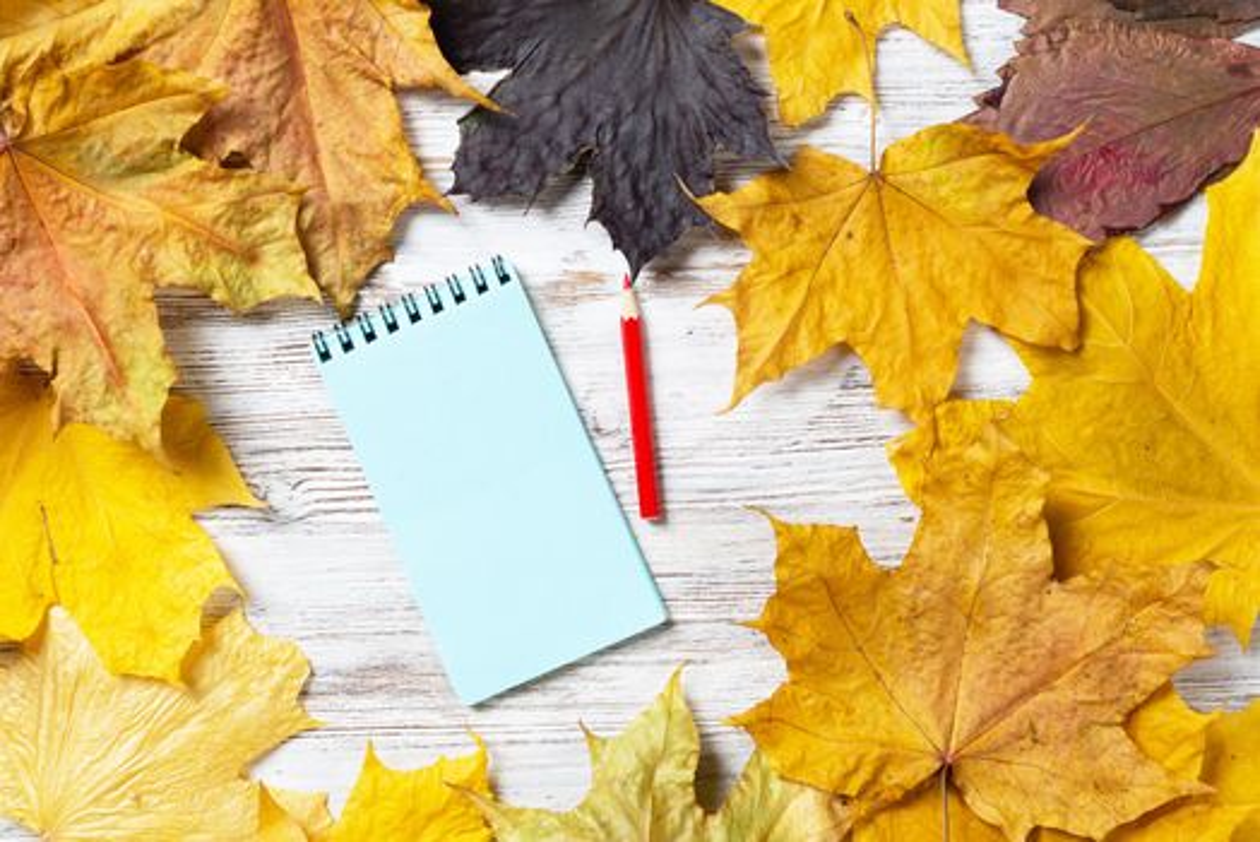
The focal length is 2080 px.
Q: depth from camera for the blue notepad page at pixel x=486, y=479
1) 49.1 centimetres 2) 172.4 centimetres 3) 74.6 centimetres 4) 113.4 centimetres
A: 3
Q: From this vantage point, how far off is the metal spiral binding at pixel x=407, y=311?
1) 42.5 centimetres 2) 74.8 centimetres 3) 131.6 centimetres
A: 2
Q: Say the depth of the surface at x=850, y=568.
1) 208.9 centimetres 2) 71.4 centimetres 3) 122.1 centimetres 4) 357.2 centimetres
A: 2
Q: Give me the direct distance from the autumn leaf at pixel x=898, y=261 to the metal spiral binding at pixel x=407, y=311.
1) 17.6 centimetres 2) 8.4 centimetres 3) 1.9 centimetres 4) 4.0 centimetres
A: 1
Q: How far apart, point to point, are the surface at x=948, y=597 and the blue notepad page at pixel x=486, y=479?
1) 30.6 centimetres 2) 100.3 centimetres 3) 16.9 centimetres 4) 55.4 centimetres
A: 3
Q: is the autumn leaf at pixel x=898, y=261 further away than 30 centimetres from cam
1) No 2) Yes
A: 2
Q: i need the depth for the leaf stem at pixel x=871, y=87
1) 73.6 centimetres 2) 136.6 centimetres
A: 1
